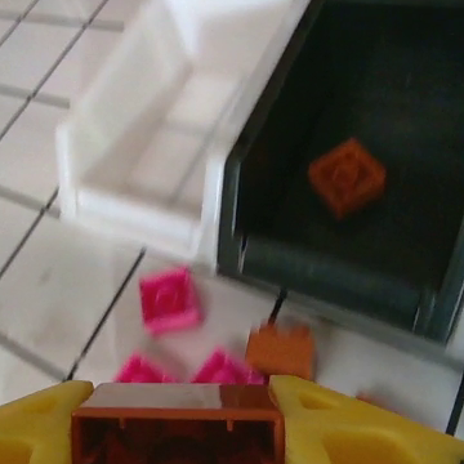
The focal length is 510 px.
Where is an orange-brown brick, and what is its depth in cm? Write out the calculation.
Location: (347, 177)
Endpoints: (320, 195), (377, 160)
Size in pixels = √((377 − 320)² + (195 − 160)²) = 67 px
Real size ≈ 3.8 cm
Distance = focal length × real size ÷ size in pixels = 510 × 3.8 ÷ 67 = 28.9 cm
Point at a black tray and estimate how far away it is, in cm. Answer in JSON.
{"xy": [418, 76], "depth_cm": 32.0}
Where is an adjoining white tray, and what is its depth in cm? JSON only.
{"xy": [146, 138], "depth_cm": 39.4}
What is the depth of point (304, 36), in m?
0.292
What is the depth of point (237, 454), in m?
0.083
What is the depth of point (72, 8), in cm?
54.3
